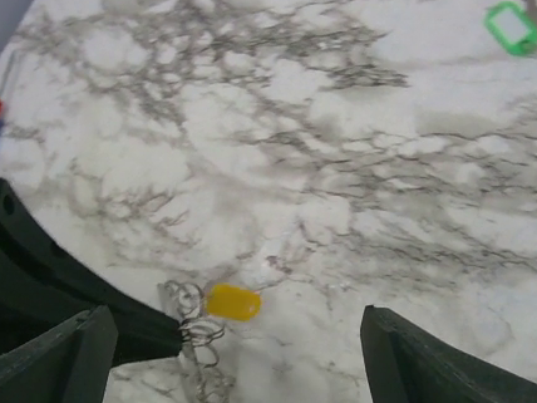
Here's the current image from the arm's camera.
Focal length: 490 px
1. If a push sent the yellow key at (228,301) sliding toward the green tag at (513,29), which direction would it head from the camera's viewpoint, right or left?
right
2. If a robot used the green tag at (513,29)'s position as its estimate of where the yellow key at (228,301) is, which way would that estimate be off in the image, right or left?
right
3. A horizontal line sweeps up the photo from the bottom edge. Which of the yellow key at (228,301) or the green tag at (513,29) does it touch first?
the yellow key
